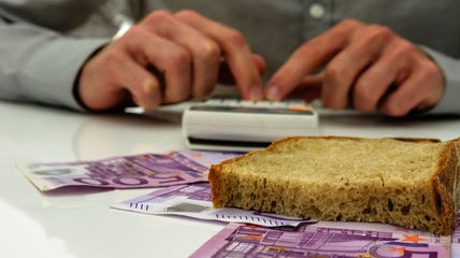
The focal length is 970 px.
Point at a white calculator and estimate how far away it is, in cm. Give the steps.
Location: (245, 123)
Edge pixels: (183, 127), (318, 119)
Size in pixels = sqrt((318 - 183)**2 + (127 - 119)**2) = 135 px
Actual size ~ 8.7 cm
Distance from the camera = focal length * actual size / size in pixels = 970 * 8.7 / 135 = 62.5 cm
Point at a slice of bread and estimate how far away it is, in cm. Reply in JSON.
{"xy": [350, 180], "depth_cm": 47.6}
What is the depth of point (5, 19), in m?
0.883
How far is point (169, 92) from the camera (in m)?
0.708
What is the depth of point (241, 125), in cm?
61.8
